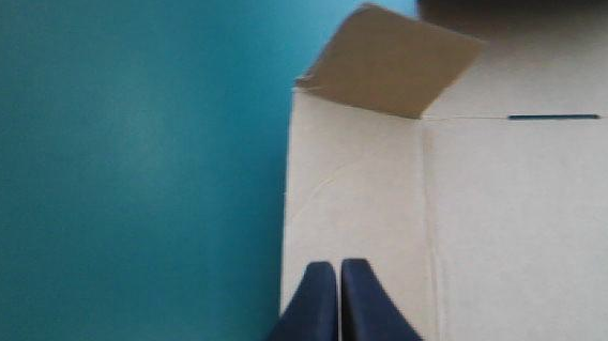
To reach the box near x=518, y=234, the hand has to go right.
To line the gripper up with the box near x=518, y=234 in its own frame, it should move 119 mm to the right and 92 mm down.
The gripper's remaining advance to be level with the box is 198 mm.
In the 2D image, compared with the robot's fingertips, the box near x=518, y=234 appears higher.
